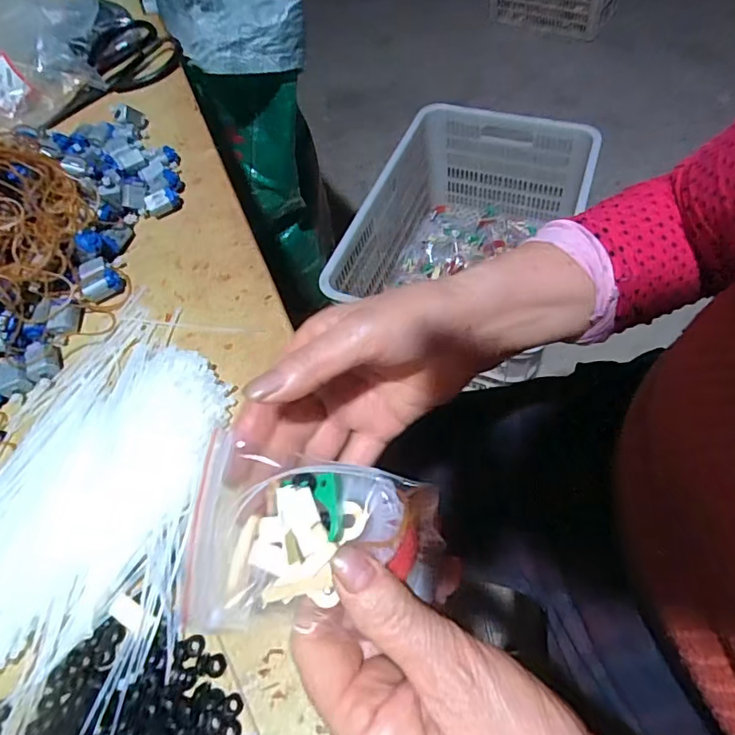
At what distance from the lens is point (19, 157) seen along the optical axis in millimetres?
391

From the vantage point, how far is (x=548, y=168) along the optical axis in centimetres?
113.3

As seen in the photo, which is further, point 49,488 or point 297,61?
point 297,61

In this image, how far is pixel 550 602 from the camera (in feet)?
1.37

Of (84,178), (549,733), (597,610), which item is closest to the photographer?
(549,733)

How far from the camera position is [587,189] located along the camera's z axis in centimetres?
100.2

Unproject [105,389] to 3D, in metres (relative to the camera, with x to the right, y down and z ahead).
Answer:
(-0.181, 0.011, 0.372)

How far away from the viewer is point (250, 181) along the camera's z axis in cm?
74.1

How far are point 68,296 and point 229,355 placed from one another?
14.2 cm

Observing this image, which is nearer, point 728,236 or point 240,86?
point 728,236

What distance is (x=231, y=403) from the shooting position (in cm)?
35.1

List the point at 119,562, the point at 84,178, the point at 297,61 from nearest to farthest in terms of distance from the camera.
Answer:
the point at 119,562 → the point at 84,178 → the point at 297,61

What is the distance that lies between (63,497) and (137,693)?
0.374 ft

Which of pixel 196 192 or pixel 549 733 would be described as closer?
pixel 549 733

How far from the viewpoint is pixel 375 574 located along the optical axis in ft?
0.69

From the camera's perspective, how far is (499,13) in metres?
1.69

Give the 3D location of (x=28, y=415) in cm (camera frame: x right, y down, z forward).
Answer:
(-23.4, 2.8, 37.7)

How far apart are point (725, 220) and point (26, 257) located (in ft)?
1.59

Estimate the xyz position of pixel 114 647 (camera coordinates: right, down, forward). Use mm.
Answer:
(-130, 142, 298)

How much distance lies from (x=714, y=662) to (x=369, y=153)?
1.56 m

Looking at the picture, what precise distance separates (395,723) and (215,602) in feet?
0.28

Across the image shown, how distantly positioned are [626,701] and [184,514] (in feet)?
1.00

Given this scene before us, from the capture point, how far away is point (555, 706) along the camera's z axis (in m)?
0.19
